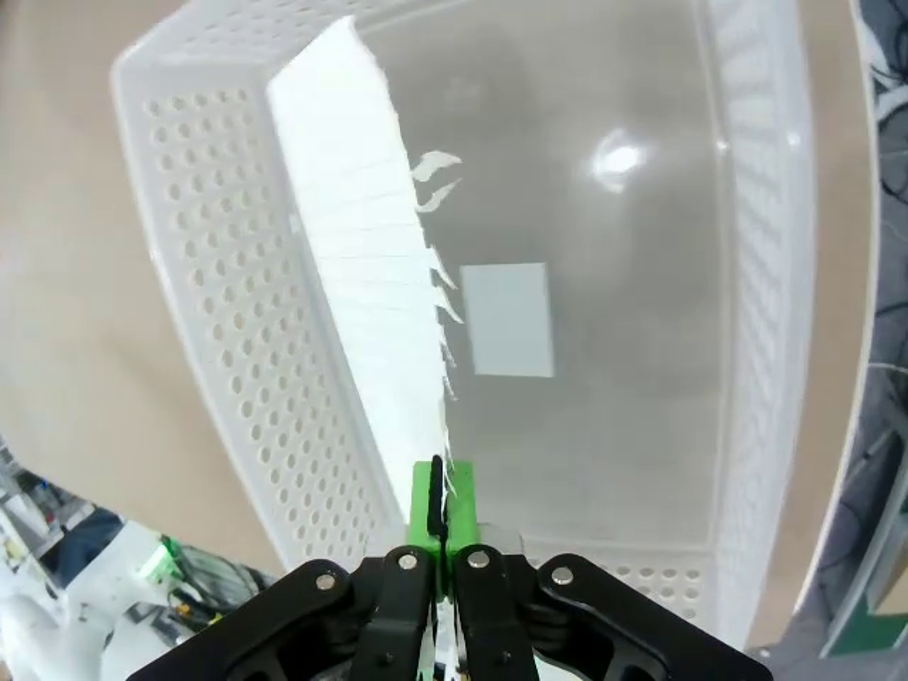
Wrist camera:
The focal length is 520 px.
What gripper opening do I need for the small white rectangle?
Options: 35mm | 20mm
35mm
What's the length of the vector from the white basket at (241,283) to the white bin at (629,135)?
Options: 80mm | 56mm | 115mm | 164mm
164mm
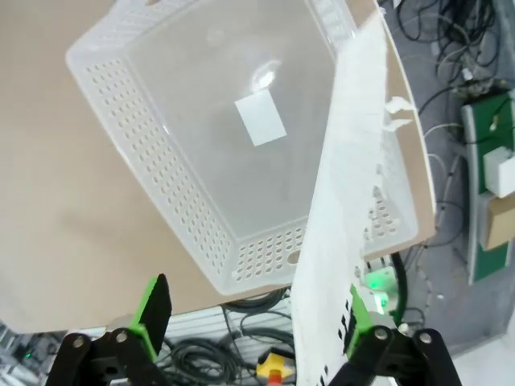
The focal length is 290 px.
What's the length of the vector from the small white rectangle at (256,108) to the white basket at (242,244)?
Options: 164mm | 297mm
164mm
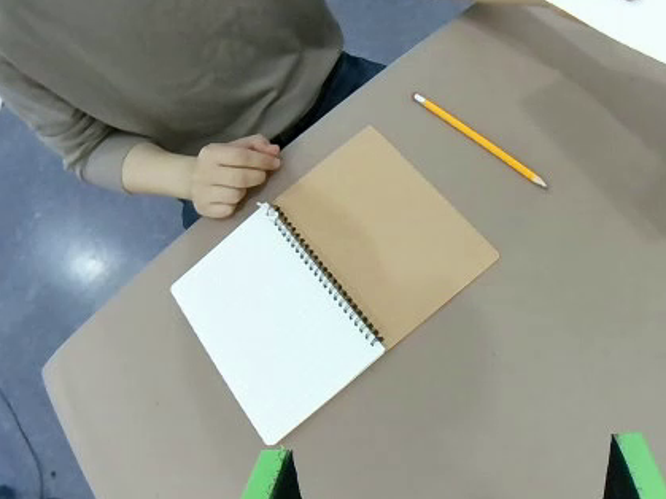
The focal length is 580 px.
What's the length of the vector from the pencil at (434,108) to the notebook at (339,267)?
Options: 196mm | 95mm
196mm
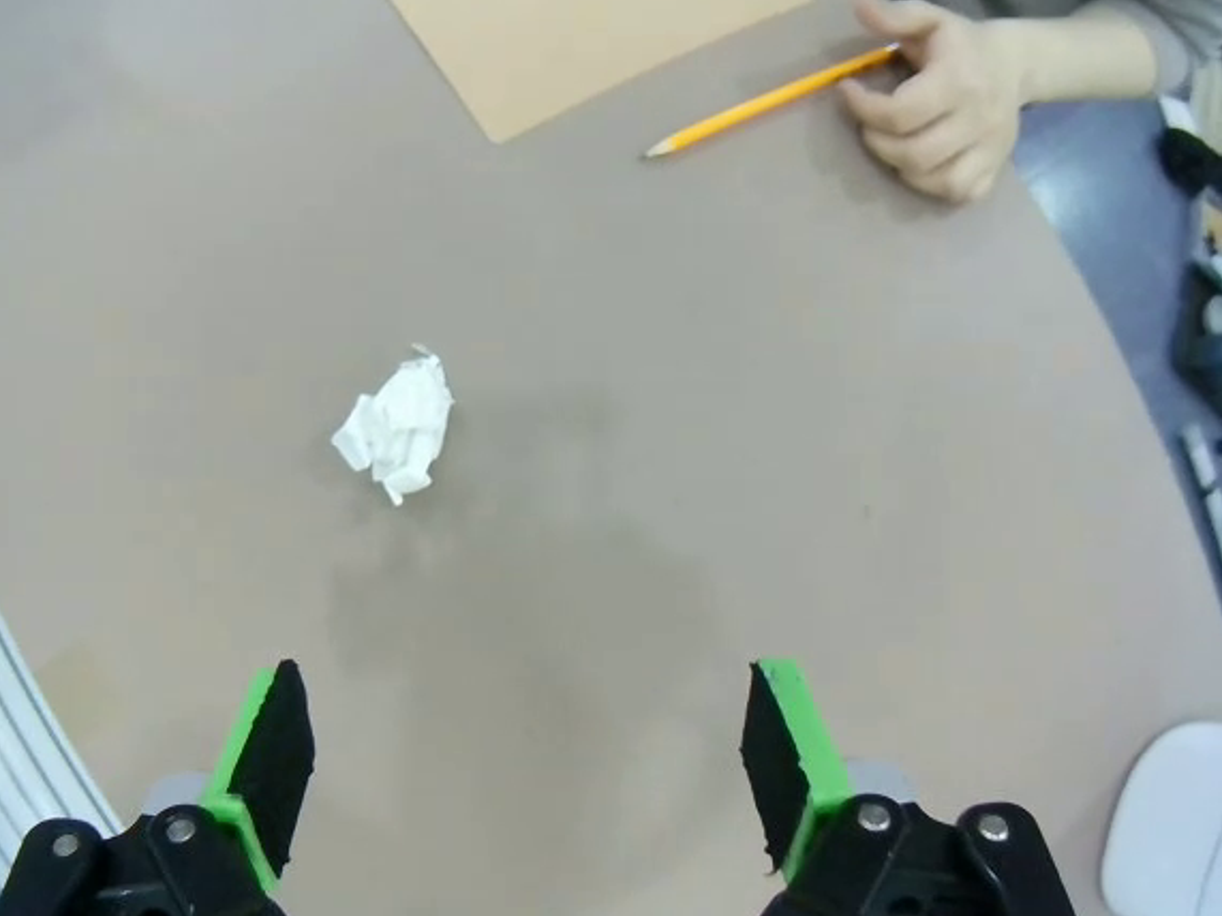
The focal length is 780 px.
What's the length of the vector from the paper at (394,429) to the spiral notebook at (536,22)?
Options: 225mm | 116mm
225mm
